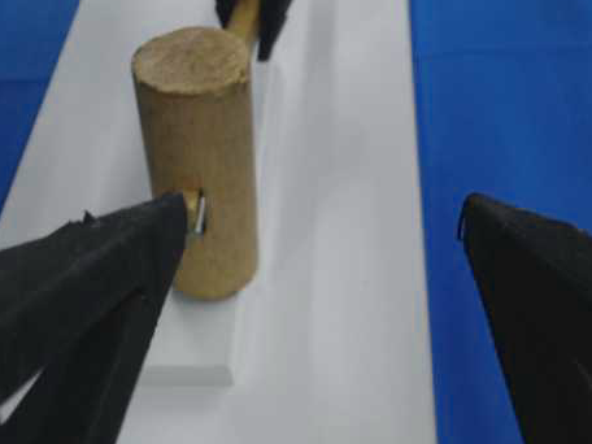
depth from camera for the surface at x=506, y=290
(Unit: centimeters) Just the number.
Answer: 13.9
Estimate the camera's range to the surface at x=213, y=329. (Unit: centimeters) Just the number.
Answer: 37.6
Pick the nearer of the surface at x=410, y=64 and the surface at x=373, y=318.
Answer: surface at x=373, y=318
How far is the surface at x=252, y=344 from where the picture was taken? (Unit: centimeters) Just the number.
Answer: 39.1
